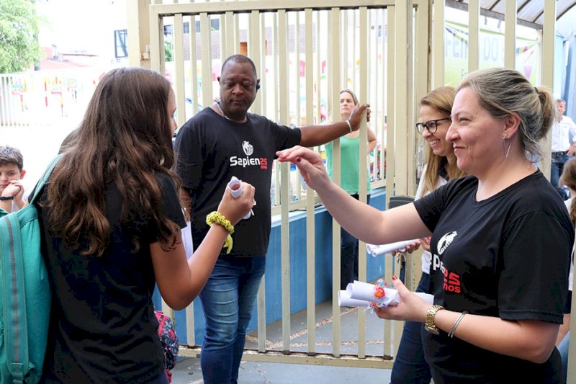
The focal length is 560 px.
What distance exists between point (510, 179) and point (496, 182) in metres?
0.04

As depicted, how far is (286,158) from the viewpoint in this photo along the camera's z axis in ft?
6.77

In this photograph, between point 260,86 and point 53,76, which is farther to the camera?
point 53,76

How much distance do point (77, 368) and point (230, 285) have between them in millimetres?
1487

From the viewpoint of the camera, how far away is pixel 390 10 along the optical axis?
10.7 ft

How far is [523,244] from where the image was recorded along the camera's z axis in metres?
1.43

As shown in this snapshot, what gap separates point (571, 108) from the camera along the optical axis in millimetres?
9617

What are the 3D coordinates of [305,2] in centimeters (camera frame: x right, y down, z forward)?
(11, -113, 337)

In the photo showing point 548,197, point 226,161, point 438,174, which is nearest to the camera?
point 548,197

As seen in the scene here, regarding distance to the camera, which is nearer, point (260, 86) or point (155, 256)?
point (155, 256)

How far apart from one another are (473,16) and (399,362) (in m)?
1.62

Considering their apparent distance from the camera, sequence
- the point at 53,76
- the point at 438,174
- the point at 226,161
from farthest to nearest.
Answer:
the point at 53,76 → the point at 226,161 → the point at 438,174

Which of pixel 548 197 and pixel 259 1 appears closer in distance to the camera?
pixel 548 197

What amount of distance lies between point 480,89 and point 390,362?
2423 millimetres

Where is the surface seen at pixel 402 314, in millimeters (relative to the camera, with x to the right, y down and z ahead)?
(339, 363, 1671)

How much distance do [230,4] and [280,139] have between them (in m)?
0.91

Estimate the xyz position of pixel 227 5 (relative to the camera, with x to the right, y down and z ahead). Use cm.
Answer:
(-37, -115, 348)

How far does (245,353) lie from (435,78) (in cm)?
214

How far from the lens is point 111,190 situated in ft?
5.06

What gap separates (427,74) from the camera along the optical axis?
312cm

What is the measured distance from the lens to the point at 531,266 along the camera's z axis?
1419mm

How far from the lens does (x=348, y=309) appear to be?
16.8 feet

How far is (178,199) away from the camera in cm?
163
